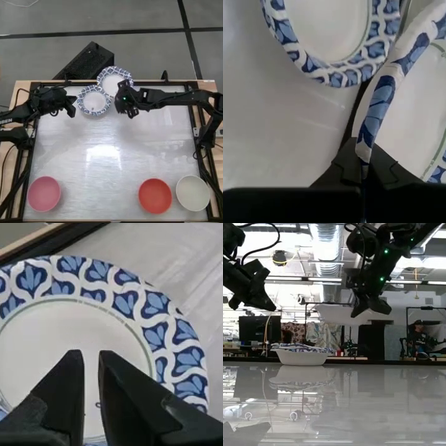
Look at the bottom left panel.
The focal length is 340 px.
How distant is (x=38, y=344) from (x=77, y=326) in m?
0.042

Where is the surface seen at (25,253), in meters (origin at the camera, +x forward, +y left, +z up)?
(0.347, 0.092, 0.086)

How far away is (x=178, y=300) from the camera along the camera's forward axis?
1.245 ft

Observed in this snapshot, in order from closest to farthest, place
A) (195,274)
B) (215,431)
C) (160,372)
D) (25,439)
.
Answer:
1. (25,439)
2. (215,431)
3. (160,372)
4. (195,274)

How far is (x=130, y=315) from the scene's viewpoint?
312mm

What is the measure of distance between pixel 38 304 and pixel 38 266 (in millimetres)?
35

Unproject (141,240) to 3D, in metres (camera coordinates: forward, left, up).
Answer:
(0.432, -0.036, 0.120)

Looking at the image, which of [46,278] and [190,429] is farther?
[46,278]

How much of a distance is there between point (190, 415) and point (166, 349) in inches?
8.68

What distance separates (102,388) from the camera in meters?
0.098

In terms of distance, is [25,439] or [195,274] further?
[195,274]

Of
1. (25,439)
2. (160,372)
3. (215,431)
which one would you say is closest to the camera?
(25,439)

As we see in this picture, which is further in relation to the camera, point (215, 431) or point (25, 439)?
point (215, 431)

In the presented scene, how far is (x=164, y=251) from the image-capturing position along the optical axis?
42.7 cm

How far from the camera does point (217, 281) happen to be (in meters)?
0.414

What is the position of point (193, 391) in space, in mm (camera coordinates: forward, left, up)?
(247, -55, -39)

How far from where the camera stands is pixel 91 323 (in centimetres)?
31.1

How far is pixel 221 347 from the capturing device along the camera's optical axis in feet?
1.155

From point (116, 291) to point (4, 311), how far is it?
0.335ft

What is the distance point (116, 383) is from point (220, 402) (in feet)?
0.815

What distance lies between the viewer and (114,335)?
0.310m

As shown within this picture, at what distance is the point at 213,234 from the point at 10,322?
0.324 meters

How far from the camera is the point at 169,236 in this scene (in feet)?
1.480
